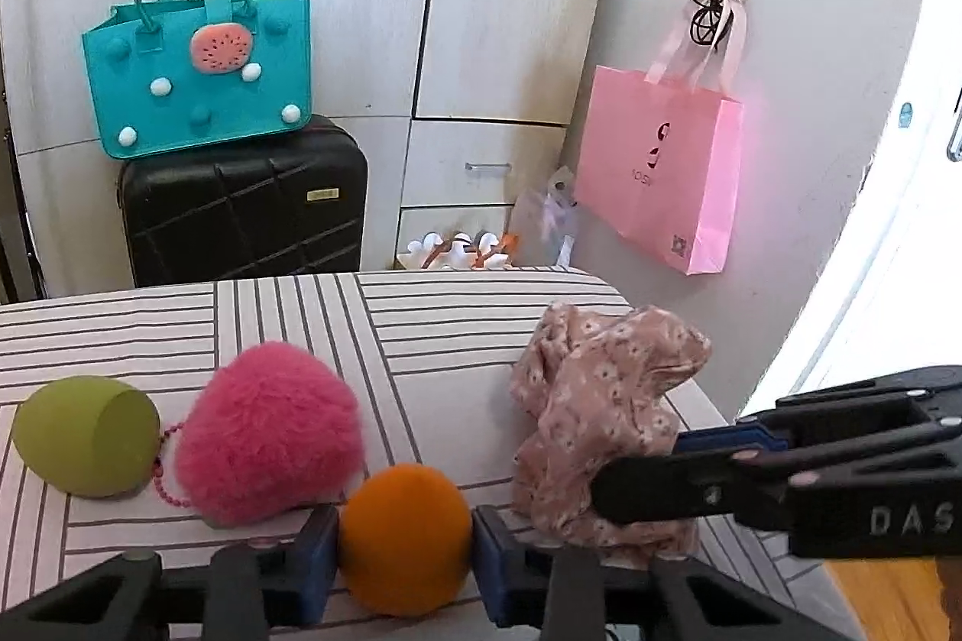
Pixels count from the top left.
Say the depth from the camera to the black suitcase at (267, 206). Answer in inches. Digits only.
28.9
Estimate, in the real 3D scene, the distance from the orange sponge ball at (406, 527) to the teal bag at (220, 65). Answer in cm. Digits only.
68.0
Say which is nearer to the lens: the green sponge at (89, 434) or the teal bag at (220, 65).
green sponge
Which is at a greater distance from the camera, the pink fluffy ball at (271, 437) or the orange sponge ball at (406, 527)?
pink fluffy ball
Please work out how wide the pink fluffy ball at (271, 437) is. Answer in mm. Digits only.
59
